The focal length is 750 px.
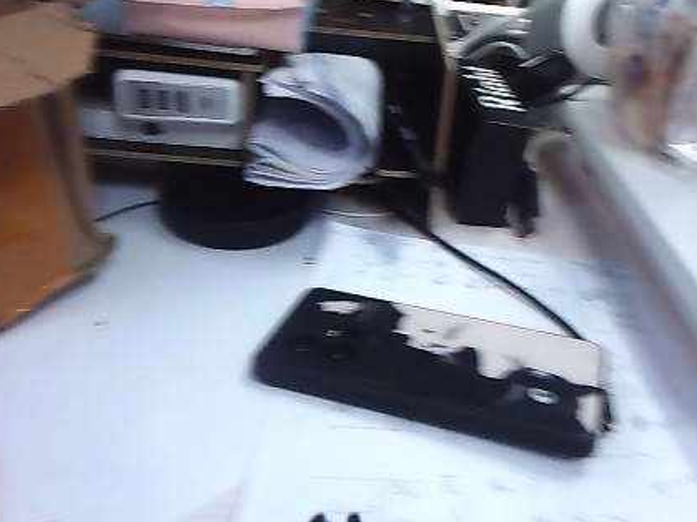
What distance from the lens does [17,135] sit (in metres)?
0.36

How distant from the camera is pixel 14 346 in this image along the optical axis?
1.271 feet

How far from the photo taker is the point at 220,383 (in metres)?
0.37

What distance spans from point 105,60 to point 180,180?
0.290 ft

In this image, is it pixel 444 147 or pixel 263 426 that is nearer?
pixel 263 426

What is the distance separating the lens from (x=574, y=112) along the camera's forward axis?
62.3cm

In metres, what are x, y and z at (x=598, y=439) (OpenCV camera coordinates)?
(0.118, 0.085, 0.354)

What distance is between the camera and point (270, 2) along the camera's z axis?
0.45m

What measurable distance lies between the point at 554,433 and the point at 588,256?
0.705 ft

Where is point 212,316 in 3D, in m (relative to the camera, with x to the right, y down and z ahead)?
(-0.074, 0.030, 0.421)

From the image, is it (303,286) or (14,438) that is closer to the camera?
(14,438)

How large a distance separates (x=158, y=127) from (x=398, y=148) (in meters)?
0.16

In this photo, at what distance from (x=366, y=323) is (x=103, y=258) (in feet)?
0.52

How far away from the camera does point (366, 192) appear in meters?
0.57

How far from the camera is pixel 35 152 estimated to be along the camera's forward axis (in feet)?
1.23

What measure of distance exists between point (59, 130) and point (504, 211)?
0.30 meters

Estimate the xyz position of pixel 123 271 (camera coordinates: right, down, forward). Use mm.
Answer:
(-130, 6, 455)

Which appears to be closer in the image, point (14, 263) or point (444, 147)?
point (14, 263)

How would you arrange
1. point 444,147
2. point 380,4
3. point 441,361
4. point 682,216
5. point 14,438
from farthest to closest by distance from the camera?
point 380,4 > point 444,147 > point 682,216 > point 441,361 > point 14,438

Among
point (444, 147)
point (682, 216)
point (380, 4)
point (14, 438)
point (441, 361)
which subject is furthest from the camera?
point (380, 4)

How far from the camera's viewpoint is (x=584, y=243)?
53.3cm

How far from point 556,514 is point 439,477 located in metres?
0.05

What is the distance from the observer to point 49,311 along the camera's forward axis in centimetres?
41.4
